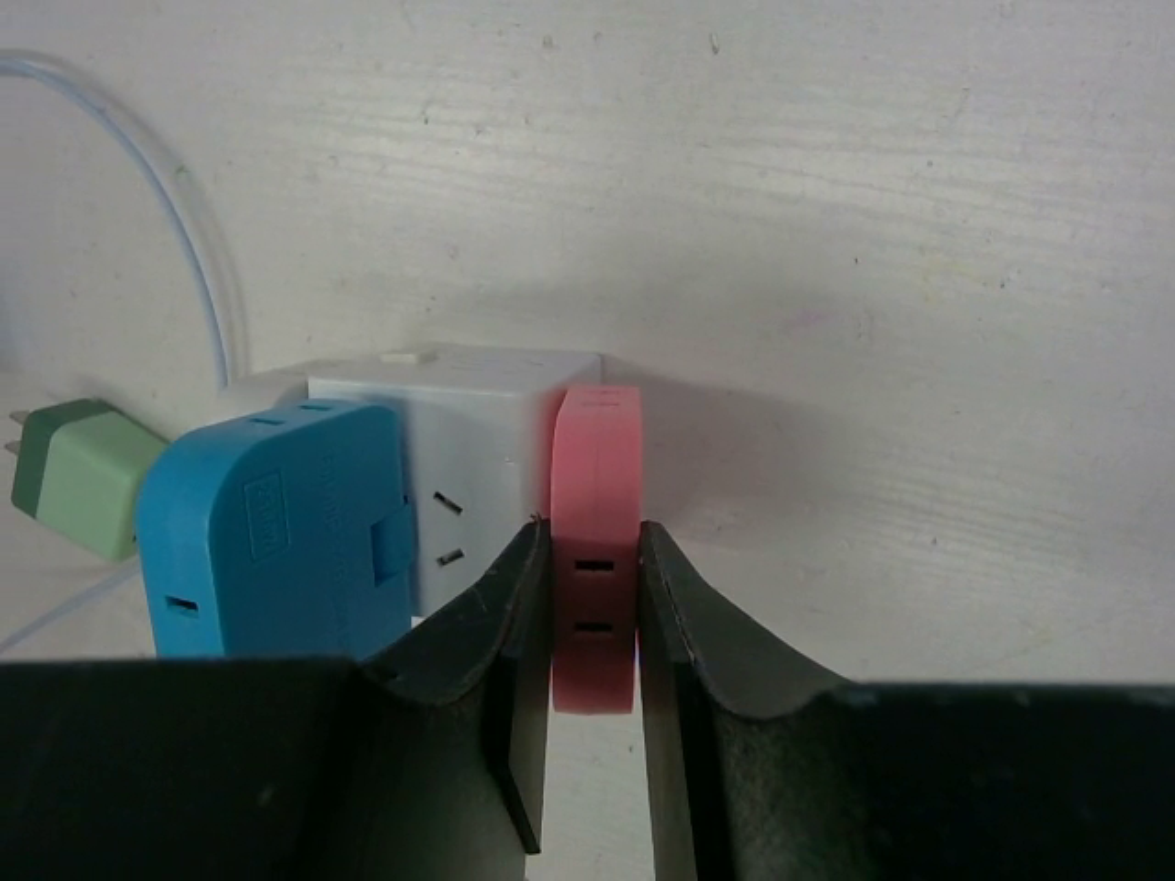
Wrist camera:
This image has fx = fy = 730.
the blue plug located at (276, 527) distance from lens: 4.9 inches
gripper opening for the pink charger: 0.6 inches
more distant: the pink charger or the green plug located at (83, 454): The green plug
